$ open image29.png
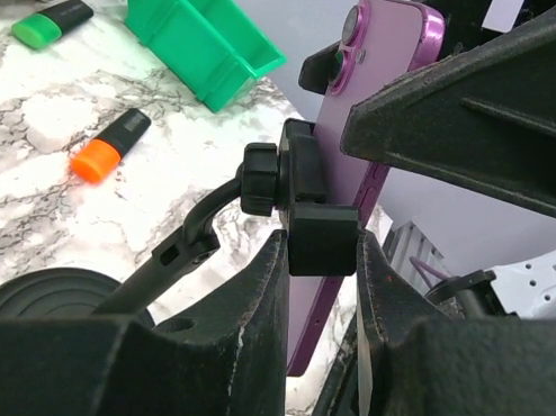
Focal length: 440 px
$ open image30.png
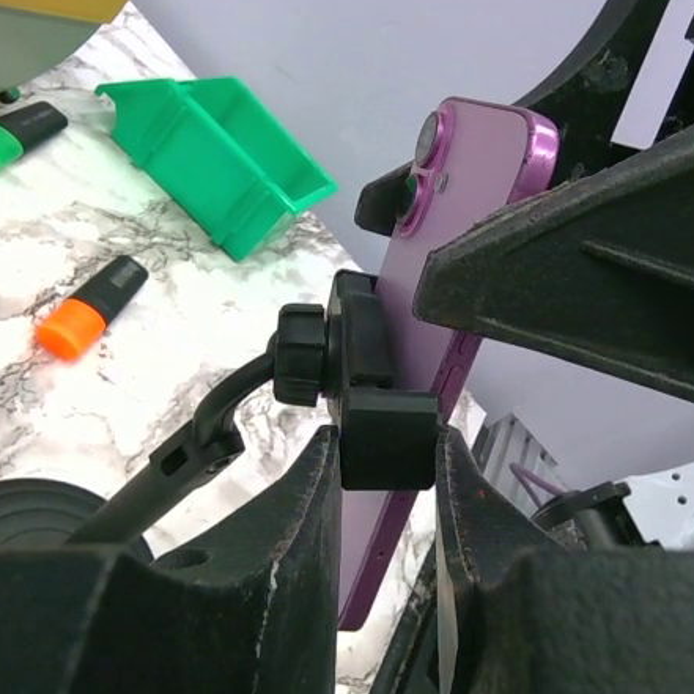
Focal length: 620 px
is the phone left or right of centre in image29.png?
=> right
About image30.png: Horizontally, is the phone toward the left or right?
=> right
